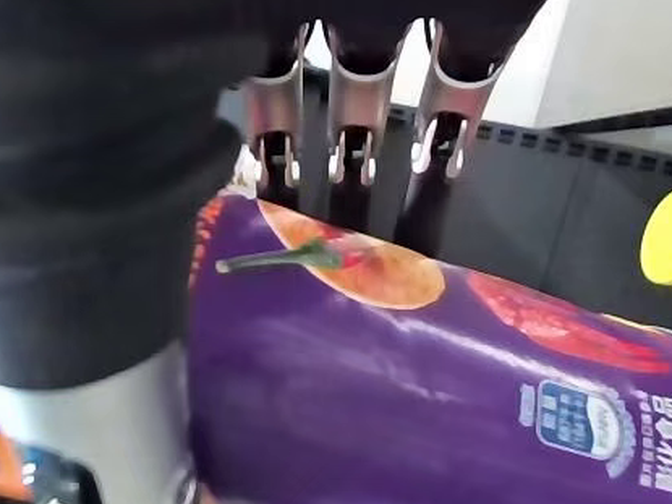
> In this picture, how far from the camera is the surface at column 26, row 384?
5.8 centimetres
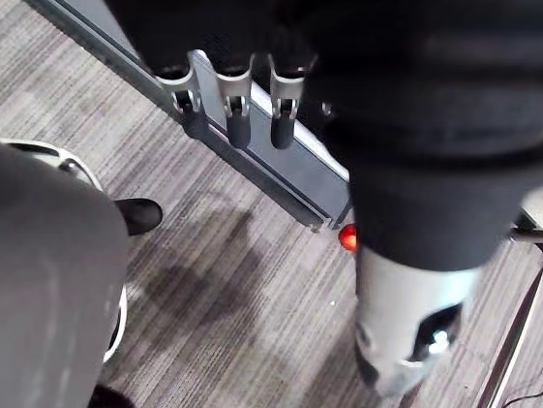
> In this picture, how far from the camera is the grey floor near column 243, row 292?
56.5 centimetres
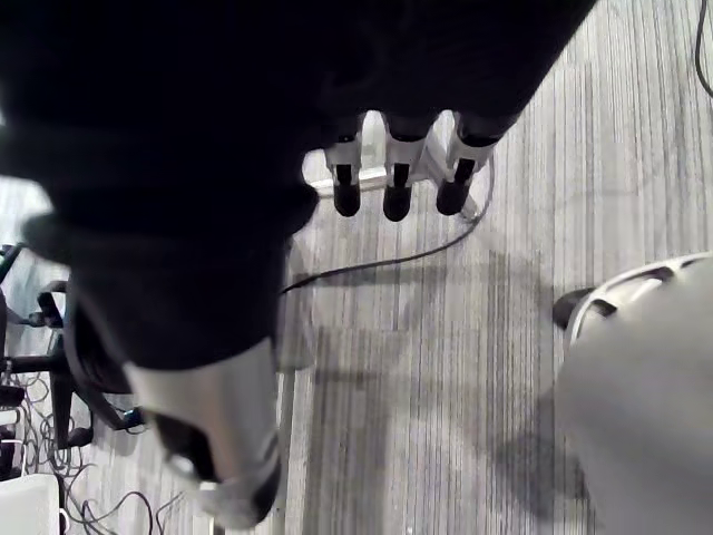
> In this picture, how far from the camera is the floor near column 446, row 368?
57.0 centimetres
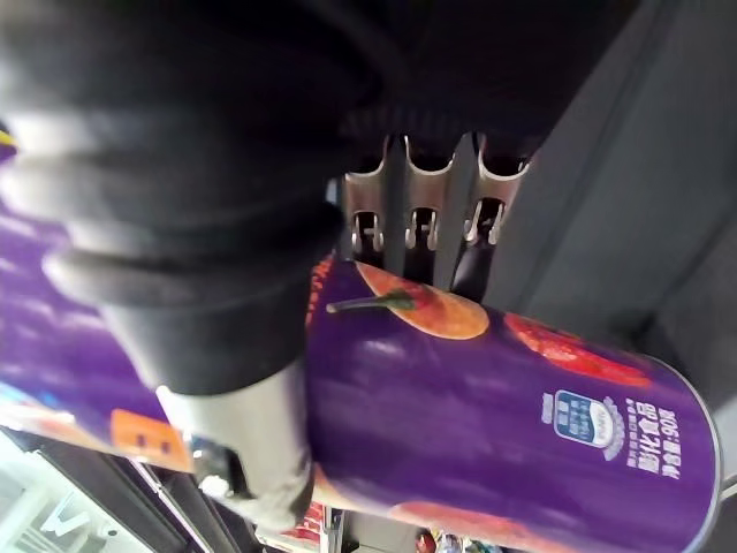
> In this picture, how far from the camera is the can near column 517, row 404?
9.2 centimetres
